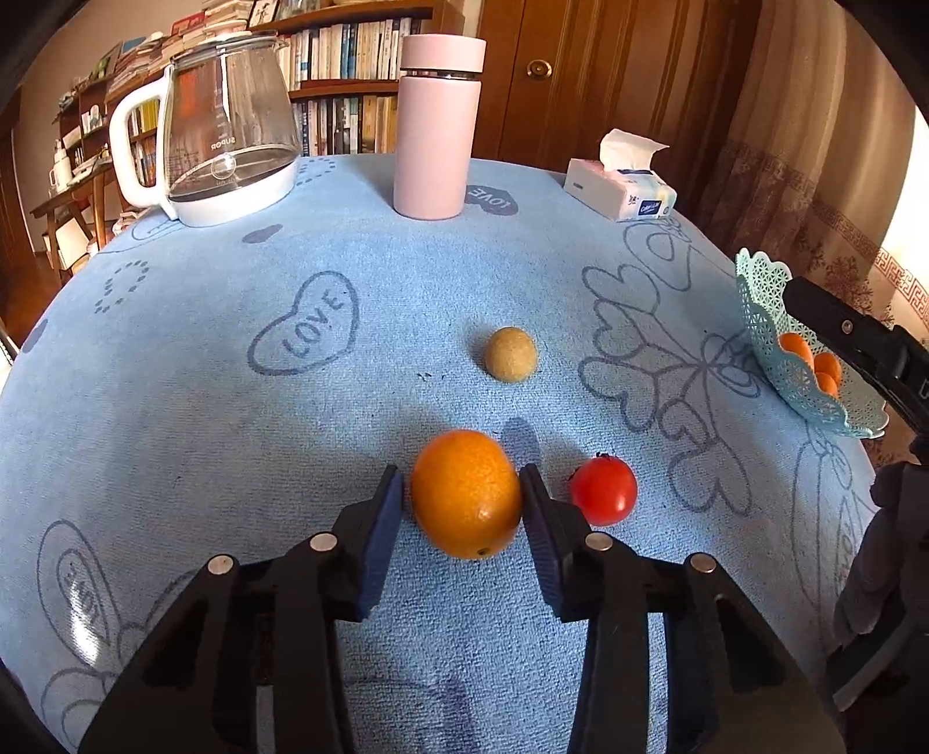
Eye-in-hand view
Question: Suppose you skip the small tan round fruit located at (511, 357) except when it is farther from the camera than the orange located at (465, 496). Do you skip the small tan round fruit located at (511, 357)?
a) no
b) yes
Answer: a) no

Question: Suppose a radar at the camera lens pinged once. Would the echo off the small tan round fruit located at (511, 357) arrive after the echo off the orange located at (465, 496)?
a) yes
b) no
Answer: a) yes

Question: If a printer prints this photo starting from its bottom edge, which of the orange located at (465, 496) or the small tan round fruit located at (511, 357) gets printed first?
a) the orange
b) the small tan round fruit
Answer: a) the orange

